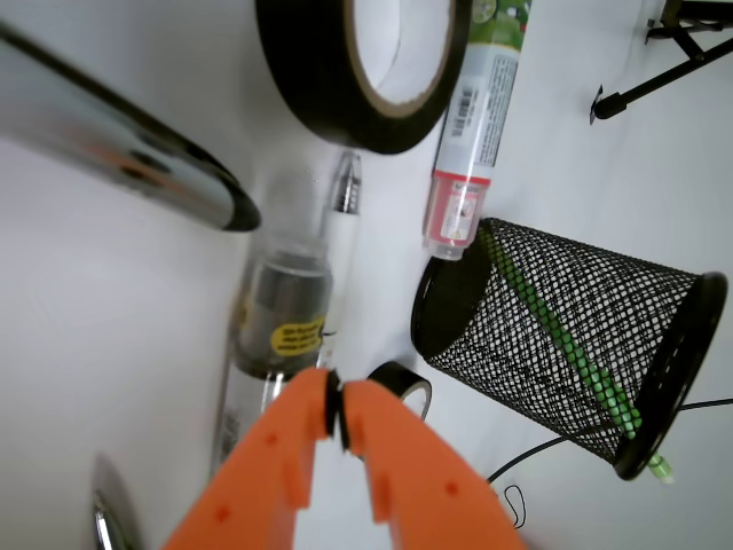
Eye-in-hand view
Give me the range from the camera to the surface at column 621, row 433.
0.143 meters
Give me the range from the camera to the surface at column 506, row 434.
0.555 meters
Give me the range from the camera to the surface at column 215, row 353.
0.101 meters
